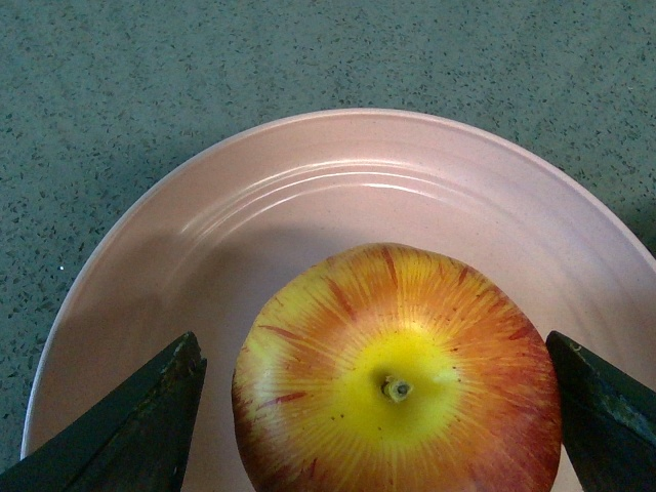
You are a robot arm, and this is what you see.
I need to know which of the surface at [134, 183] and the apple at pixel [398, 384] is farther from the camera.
The surface at [134, 183].
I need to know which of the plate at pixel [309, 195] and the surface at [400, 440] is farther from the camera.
The plate at pixel [309, 195].
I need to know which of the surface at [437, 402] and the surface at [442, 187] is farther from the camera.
The surface at [442, 187].
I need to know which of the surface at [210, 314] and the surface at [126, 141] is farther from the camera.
The surface at [126, 141].
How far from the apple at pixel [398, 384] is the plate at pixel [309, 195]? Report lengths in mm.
About 98 mm.
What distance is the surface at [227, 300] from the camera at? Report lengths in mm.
About 144 mm.
